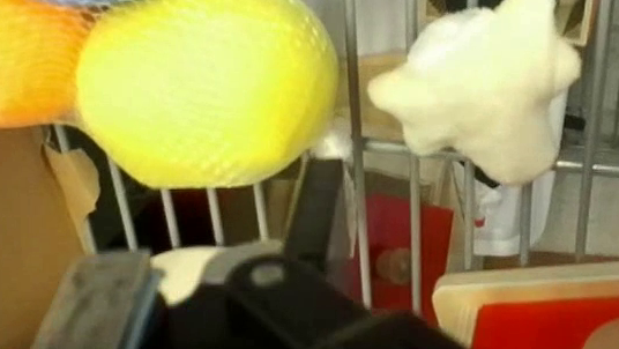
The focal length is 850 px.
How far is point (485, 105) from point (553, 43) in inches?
1.07

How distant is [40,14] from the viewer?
0.252m

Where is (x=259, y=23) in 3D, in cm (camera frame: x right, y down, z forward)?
(-1.4, -4.3, 24.4)

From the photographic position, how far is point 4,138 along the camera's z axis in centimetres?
33.9

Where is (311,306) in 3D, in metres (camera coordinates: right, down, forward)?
(0.001, 0.017, 0.110)

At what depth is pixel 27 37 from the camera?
0.843 ft

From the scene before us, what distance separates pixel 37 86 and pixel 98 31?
2.9cm

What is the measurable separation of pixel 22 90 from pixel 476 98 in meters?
0.137

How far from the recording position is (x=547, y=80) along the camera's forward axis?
0.785ft

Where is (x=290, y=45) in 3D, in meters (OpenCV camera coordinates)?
(-0.005, -0.038, 0.248)

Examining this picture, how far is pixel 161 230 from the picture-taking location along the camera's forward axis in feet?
1.218

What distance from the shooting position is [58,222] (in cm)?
36.9

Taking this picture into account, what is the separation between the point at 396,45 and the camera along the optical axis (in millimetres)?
749

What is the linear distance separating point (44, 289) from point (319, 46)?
18.2 centimetres

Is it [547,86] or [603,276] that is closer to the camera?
[547,86]

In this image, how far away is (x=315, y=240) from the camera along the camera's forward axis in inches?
5.07

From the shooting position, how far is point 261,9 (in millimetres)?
245

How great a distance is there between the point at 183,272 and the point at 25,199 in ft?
0.243

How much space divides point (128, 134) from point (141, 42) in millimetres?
28
